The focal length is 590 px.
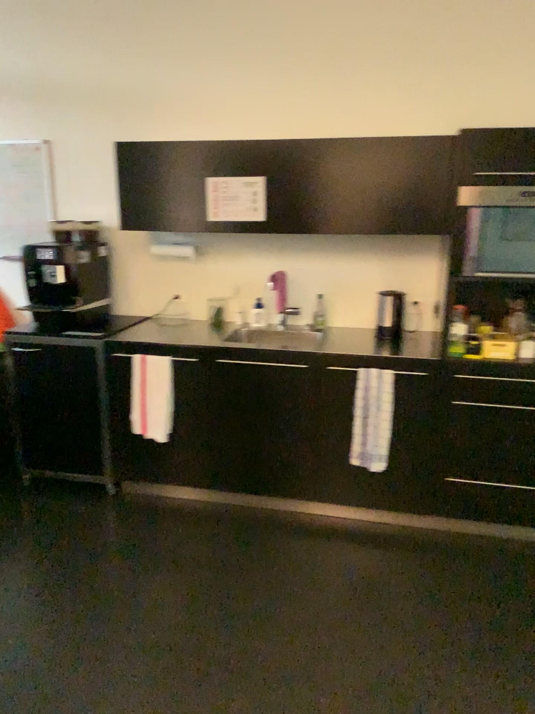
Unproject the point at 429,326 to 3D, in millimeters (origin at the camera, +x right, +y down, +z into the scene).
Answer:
(895, -125, 3248)

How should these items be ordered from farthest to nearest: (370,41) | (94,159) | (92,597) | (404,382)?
(94,159) > (370,41) > (404,382) > (92,597)

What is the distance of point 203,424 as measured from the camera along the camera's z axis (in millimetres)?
3025

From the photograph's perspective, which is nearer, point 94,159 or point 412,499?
point 412,499

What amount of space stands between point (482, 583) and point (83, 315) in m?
2.47

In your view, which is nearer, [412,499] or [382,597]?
[382,597]

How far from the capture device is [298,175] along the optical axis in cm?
289

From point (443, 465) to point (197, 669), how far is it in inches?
56.7

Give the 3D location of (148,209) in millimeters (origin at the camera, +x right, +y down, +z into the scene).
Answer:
(-617, -727, 3068)

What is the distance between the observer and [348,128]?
10.2ft

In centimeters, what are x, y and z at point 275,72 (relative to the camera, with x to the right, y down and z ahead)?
(5, -146, 312)

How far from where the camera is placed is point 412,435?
2.82 metres

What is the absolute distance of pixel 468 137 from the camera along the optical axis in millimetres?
2520

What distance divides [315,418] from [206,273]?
1131 millimetres

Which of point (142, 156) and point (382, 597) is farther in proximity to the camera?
point (142, 156)

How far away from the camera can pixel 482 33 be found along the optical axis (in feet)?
9.47

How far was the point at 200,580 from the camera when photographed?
2.54 metres

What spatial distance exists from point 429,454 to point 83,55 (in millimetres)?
2837

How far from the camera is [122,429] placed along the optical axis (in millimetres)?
3131

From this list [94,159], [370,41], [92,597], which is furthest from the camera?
[94,159]

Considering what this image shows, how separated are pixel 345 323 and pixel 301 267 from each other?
41 cm

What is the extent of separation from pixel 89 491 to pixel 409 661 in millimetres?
1923

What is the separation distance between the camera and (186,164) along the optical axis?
9.80 feet
